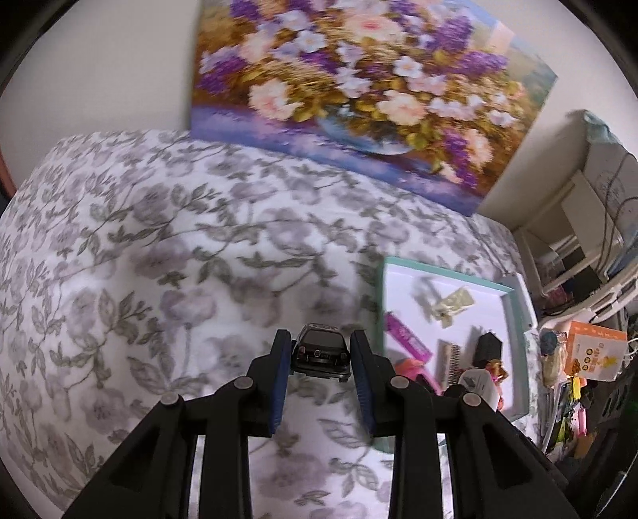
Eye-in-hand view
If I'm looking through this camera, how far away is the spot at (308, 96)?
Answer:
about 30.8 centimeters
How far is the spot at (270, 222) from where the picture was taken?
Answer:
about 30.4 centimeters
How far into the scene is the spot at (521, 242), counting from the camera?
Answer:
about 51.4 centimeters
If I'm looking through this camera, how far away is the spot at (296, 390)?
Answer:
about 22.9 centimeters
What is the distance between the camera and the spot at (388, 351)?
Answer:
about 26.9 centimeters
